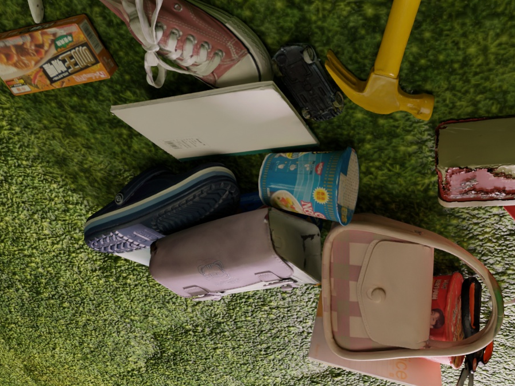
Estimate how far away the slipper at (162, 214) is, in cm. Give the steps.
Opposite edges: (84, 238), (233, 172)
Real size across the line of sight ≈ 23.1 cm
Apparent size = √((233 − 84)² + (238 − 172)²) = 163 px
Focal length ≈ 530 px
Depth = focal length × real size ÷ apparent size = 530 × 23.1 ÷ 163 = 75.1 cm
